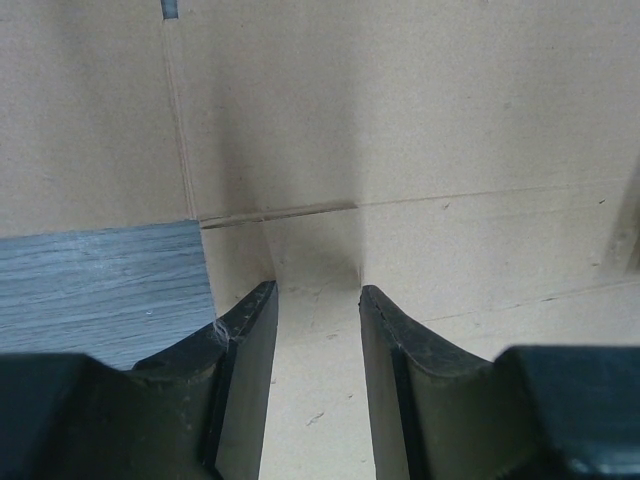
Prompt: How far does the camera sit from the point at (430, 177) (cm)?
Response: 14.9 centimeters.

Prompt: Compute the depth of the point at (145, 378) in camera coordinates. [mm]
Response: 42 millimeters.

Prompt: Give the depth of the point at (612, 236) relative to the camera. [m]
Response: 0.184 meters.

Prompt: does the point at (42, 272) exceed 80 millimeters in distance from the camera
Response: Yes.

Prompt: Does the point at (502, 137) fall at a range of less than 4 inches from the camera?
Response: No.

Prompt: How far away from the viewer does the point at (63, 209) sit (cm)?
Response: 12.4 centimeters.

